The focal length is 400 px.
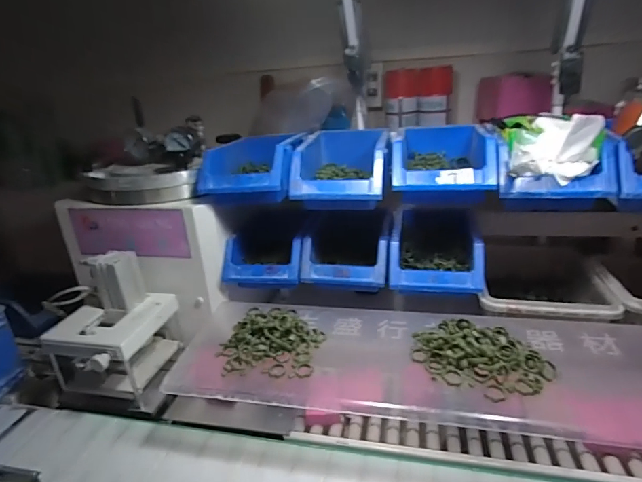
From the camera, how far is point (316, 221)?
68.7cm

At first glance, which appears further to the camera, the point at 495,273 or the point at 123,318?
the point at 495,273

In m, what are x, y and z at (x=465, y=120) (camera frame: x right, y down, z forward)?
(0.305, -0.255, 0.857)

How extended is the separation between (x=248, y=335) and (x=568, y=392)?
382mm

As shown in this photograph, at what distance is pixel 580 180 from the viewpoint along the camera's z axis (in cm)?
46.3

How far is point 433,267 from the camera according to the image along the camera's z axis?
58.9cm

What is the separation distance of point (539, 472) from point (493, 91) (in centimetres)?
61.3

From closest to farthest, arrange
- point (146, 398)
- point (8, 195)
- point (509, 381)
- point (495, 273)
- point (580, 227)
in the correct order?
point (509, 381)
point (146, 398)
point (580, 227)
point (495, 273)
point (8, 195)

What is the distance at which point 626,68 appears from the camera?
2.547ft

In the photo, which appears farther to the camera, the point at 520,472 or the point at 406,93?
the point at 406,93

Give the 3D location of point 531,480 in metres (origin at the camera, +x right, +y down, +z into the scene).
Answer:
(0.211, 0.241, 0.407)

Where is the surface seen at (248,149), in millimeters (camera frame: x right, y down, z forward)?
(-120, -150, 664)

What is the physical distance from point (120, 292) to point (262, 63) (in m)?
0.578

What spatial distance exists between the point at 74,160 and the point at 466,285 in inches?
39.02

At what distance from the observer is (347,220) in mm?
682

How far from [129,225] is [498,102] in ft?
2.151

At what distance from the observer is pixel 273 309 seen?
568mm

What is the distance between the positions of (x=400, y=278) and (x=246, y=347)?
22.2cm

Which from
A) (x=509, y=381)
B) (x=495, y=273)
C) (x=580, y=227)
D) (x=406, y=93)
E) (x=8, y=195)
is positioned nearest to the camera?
(x=509, y=381)

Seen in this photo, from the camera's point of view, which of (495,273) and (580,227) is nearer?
(580,227)

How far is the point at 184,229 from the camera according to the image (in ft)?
1.931

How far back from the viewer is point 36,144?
3.190 feet

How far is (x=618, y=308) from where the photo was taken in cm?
48.6
